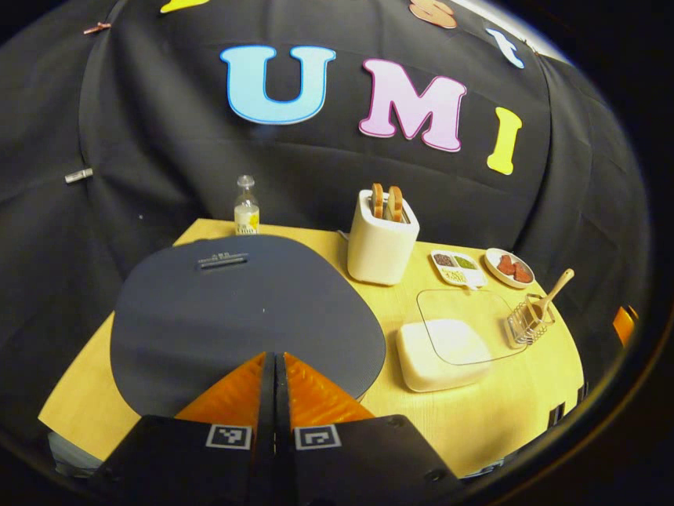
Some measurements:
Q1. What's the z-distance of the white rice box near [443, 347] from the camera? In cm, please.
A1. roughly 38.7 centimeters

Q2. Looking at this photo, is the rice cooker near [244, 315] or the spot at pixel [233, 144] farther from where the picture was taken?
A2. the spot at pixel [233, 144]

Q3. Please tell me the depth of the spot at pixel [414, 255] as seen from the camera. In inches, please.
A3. roughly 28.2 inches

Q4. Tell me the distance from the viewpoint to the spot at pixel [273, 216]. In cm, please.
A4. roughly 76.6 centimeters

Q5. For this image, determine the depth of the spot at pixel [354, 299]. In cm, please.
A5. roughly 21.0 centimeters

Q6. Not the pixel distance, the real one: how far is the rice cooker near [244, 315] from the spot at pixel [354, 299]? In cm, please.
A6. roughly 9.1 centimeters

